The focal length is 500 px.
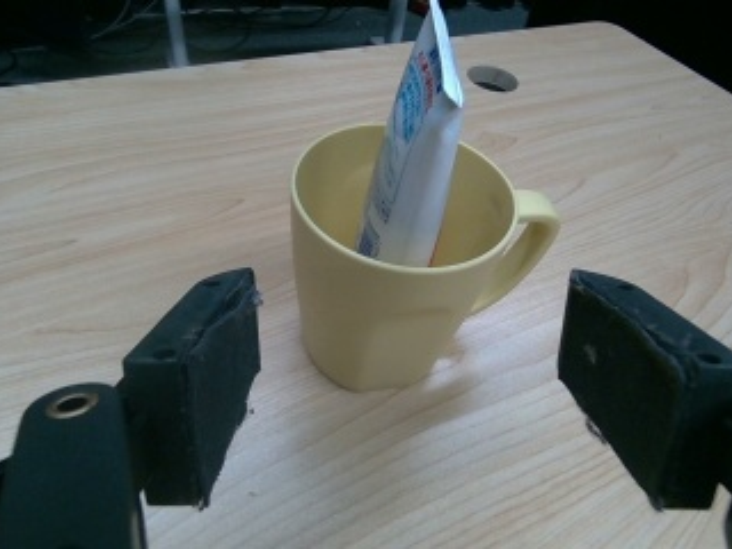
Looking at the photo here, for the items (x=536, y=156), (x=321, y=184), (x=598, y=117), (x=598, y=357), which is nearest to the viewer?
(x=598, y=357)

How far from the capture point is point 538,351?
0.895 feet

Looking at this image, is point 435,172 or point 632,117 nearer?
point 435,172

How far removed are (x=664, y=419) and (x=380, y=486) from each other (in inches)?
6.49

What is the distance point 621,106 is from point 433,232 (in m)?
0.40

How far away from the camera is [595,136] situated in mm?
427

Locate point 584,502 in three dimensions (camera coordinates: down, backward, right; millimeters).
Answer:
(102, -222, 98)

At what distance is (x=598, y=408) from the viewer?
8.7cm

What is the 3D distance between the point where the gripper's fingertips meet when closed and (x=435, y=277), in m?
0.05

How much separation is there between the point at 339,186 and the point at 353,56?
11.35 inches

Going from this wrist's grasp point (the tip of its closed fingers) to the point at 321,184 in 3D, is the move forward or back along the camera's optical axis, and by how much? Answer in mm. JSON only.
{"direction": "forward", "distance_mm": 103}

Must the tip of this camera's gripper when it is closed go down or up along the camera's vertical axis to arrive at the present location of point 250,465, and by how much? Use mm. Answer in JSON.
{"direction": "down", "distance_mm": 75}

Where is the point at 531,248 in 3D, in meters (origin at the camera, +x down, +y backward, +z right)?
(-0.012, -0.226, 0.075)

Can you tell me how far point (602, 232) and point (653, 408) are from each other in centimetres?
30.1

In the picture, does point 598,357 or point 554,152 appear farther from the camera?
point 554,152

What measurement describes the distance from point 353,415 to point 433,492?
4.9 cm

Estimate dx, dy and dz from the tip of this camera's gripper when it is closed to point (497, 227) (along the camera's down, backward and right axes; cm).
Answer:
(-2.7, -8.9, 4.4)

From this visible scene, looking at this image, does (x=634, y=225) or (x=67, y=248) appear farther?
(x=634, y=225)

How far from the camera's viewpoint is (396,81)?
1.454 feet

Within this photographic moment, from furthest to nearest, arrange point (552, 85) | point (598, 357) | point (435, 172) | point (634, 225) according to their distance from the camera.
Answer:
1. point (552, 85)
2. point (634, 225)
3. point (435, 172)
4. point (598, 357)

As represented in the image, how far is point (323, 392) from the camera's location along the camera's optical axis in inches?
9.44

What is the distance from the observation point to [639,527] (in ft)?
0.71

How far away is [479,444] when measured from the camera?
9.19 inches

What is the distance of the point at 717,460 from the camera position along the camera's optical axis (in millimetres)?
70

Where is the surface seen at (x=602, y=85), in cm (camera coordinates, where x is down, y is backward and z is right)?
(-18.7, -49.1, 23.5)

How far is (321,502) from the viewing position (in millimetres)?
208

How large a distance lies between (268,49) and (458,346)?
73.00 inches
